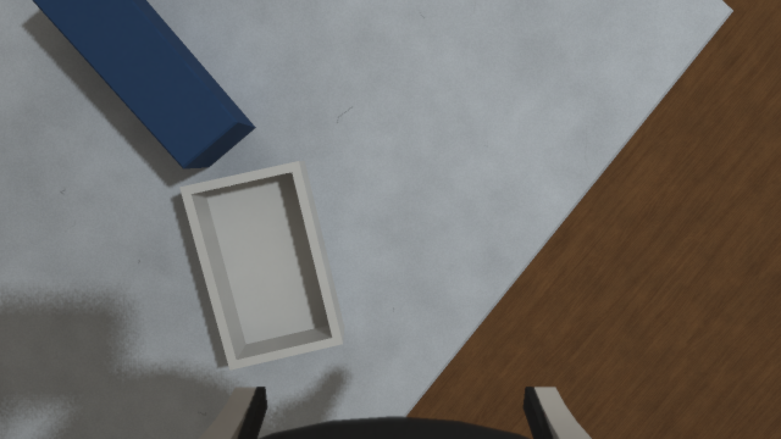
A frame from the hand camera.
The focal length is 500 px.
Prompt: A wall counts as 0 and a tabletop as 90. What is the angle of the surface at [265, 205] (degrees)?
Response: about 90 deg

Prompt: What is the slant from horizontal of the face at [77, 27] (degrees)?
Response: about 0 deg

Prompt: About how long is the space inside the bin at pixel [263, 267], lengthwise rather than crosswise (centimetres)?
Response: about 7.2 centimeters

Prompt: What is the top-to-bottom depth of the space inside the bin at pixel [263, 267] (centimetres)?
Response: about 1.8 centimeters

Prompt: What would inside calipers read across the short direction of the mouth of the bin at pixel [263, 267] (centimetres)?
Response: about 4.2 centimeters

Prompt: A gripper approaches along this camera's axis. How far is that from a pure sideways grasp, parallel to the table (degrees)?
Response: about 82 deg

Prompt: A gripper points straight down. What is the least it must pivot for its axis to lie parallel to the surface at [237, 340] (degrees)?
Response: about 1 deg

